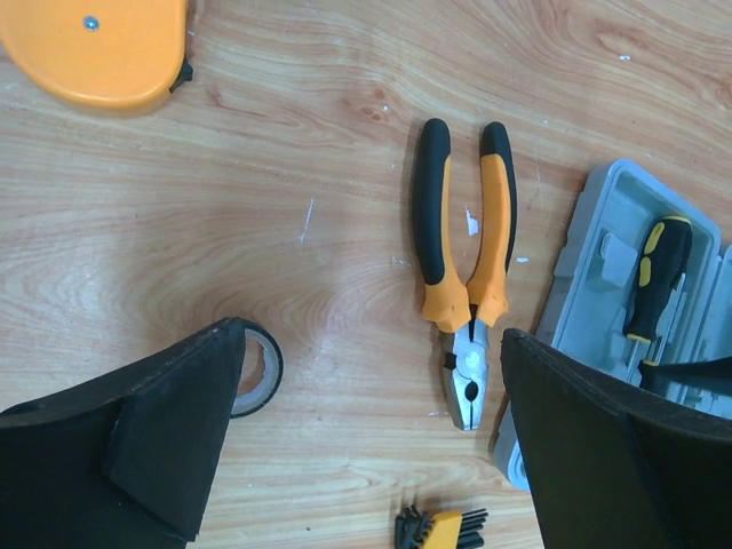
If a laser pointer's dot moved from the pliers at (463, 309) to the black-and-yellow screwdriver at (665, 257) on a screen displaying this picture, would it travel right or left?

Right

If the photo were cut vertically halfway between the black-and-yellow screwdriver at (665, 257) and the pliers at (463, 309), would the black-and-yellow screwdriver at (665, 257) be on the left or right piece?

Right

